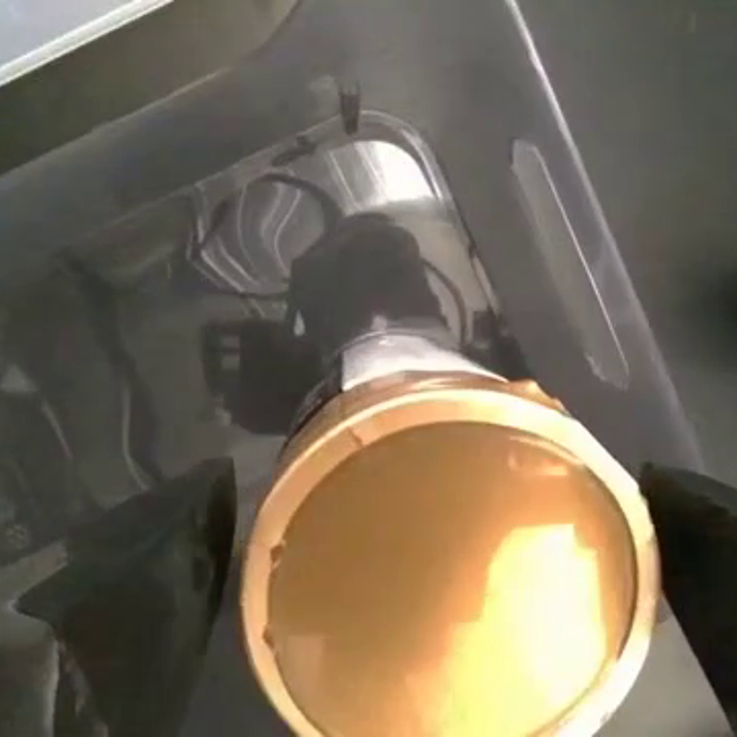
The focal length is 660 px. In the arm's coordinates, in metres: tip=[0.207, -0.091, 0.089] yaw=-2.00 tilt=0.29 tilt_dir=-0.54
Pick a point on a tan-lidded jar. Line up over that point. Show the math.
Tan-lidded jar: at (437, 553)
Going straight down, the gripper lands at: (442, 484)
Gap right in the picture ≈ -0.004 m
Gap up in the picture ≈ -0.003 m
Picture right, in the arm's axes = (cos(yaw), sin(yaw)) = (cos(-2.00), sin(-2.00)) = (-0.416, -0.909)
Picture up, in the arm's axes = (-sin(yaw), cos(yaw)) = (0.909, -0.416)
Move = gap right × picture right + gap up × picture up = -0.004 × (-0.416, -0.909) + (-0.003) × (0.909, -0.416) = (-0.001, 0.005) m
Goal = tip + move = (0.207, -0.091) + (-0.001, 0.005) = (0.206, -0.086) m
Distance to move = √((-0.001)² + 0.005²) = 0.005 m
Lined up before the move (within 0.02 m)? 0.005 < 0.02, so yes
